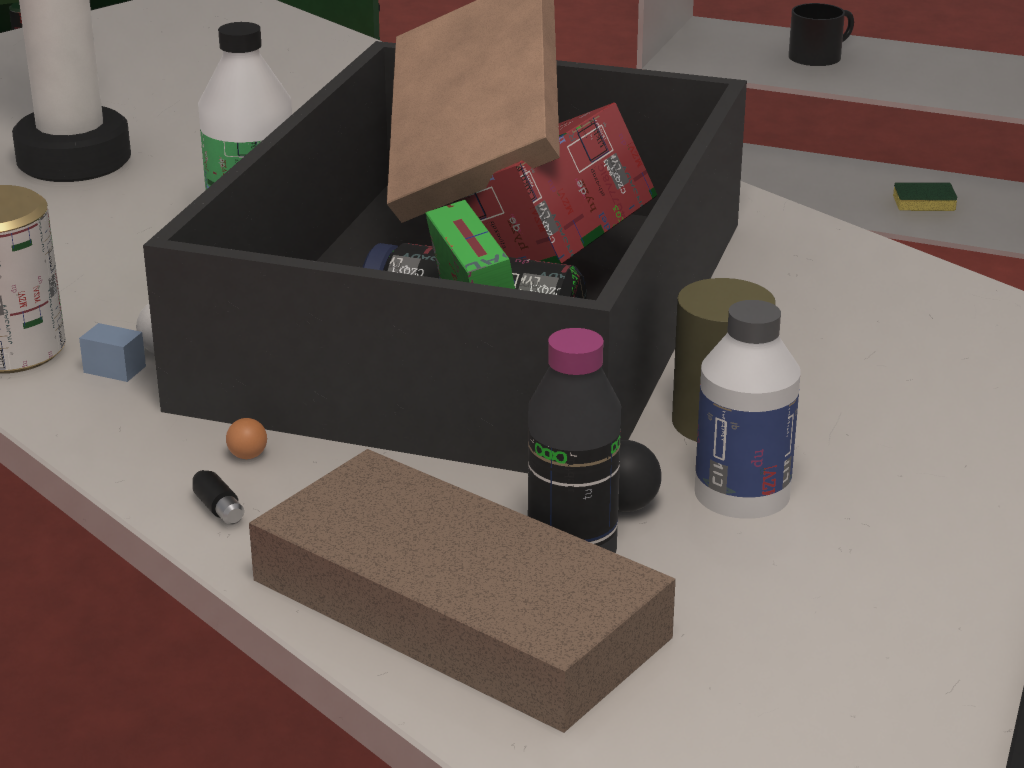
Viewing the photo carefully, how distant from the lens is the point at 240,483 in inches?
45.53

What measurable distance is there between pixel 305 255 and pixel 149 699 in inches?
28.75

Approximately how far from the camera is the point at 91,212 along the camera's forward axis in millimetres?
1508

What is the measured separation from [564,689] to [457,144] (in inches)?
19.13

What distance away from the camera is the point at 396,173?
51.77 inches

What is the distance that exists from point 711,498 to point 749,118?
233.3cm

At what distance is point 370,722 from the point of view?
3.189ft

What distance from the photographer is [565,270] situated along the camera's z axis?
126.2cm

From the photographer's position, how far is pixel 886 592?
3.466 feet

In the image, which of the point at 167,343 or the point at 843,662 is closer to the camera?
the point at 843,662

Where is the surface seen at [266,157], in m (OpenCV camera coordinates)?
(-0.170, -0.157, 1.306)

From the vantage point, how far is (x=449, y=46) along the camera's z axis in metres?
1.380

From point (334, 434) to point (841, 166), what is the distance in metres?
2.110

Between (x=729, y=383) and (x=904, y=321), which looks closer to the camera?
(x=729, y=383)

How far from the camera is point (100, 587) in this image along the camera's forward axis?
2.127m

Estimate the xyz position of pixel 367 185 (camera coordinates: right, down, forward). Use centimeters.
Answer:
(-11.5, -15.8, 150.3)

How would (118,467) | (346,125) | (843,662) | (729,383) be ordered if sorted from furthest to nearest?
(346,125)
(118,467)
(729,383)
(843,662)
